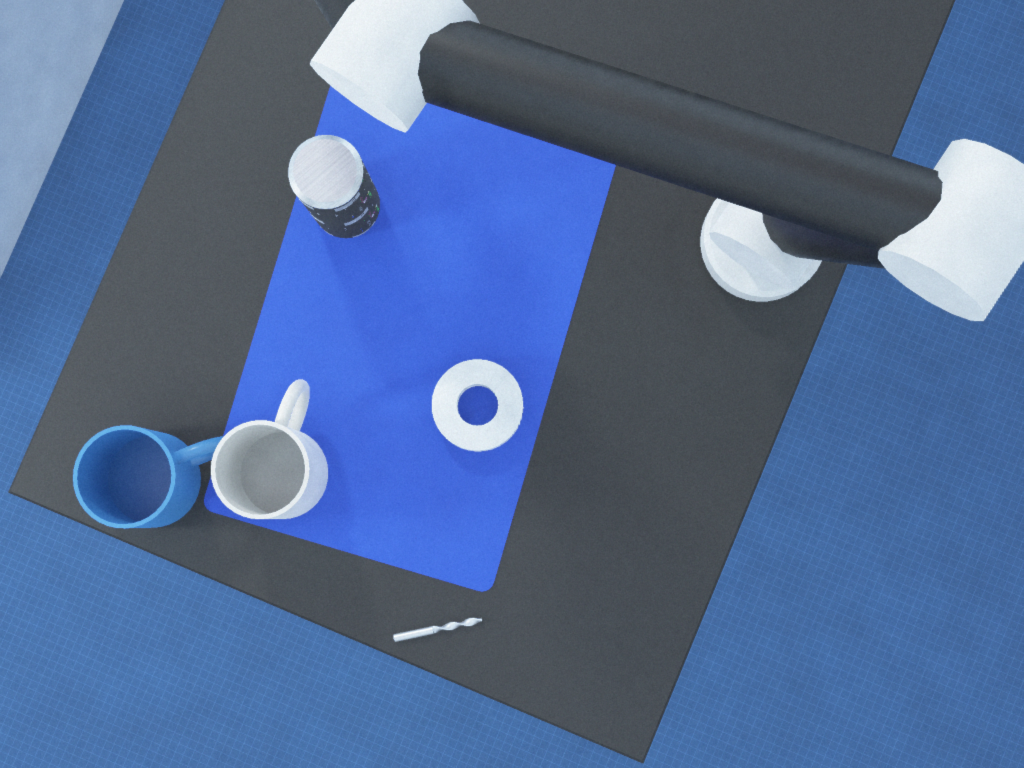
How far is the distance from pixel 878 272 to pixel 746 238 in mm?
893

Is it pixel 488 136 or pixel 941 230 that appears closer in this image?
pixel 941 230

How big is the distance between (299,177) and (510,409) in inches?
9.57

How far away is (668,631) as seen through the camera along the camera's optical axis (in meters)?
1.294

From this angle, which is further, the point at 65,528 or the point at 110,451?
the point at 65,528

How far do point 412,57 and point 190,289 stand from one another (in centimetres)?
40.7

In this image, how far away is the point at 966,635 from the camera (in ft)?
6.497

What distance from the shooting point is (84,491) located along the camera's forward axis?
123.2 centimetres

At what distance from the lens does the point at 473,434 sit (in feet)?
4.227

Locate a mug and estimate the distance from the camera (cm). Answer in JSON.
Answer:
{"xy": [139, 476], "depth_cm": 130.5}

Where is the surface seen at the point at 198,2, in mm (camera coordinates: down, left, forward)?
(-464, 381, 2057)

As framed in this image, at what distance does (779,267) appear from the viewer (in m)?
1.169

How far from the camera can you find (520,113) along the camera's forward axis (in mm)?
982

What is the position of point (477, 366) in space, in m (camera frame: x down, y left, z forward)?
(-0.013, 0.026, 1.293)

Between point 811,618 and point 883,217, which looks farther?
point 811,618

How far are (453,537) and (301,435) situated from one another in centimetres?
14.7

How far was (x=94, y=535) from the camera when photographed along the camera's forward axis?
2007 millimetres

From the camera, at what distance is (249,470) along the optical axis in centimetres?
130.4
